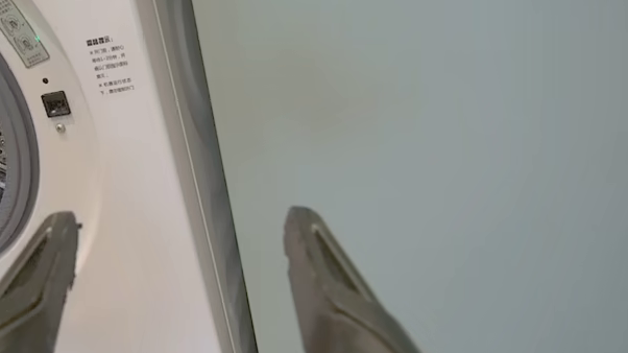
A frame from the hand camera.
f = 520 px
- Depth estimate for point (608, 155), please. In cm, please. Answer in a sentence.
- Relative to the camera, point (608, 155) sits at a depth of 47.2cm.
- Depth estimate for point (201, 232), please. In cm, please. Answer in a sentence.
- Relative to the camera, point (201, 232) sits at a depth of 47.1cm.
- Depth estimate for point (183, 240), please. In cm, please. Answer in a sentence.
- Relative to the camera, point (183, 240) sits at a depth of 46.4cm.
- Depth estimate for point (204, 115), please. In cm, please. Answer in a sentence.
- Relative to the camera, point (204, 115) sits at a depth of 42.8cm.
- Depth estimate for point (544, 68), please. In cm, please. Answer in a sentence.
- Relative to the camera, point (544, 68) sits at a depth of 42.9cm.
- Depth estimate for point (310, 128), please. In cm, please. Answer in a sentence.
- Relative to the camera, point (310, 128) sits at a depth of 42.9cm.
